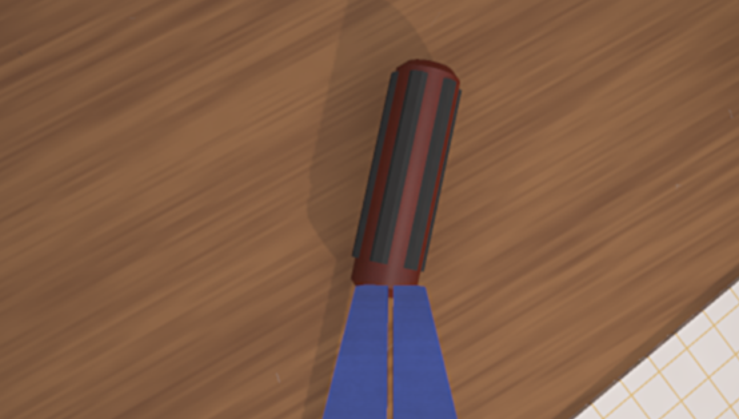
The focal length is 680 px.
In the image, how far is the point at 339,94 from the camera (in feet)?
0.767

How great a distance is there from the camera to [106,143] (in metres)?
0.228

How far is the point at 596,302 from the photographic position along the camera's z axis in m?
0.236

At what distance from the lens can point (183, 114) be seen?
230 mm

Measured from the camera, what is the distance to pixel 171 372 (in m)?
0.226

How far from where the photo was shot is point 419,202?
21.2 cm

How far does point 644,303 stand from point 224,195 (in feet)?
0.496

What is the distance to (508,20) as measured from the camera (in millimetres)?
239

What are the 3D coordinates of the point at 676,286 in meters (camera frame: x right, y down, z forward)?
(0.110, 0.027, 0.239)

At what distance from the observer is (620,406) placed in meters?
0.232

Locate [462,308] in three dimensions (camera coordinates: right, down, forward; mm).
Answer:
(32, 34, 233)
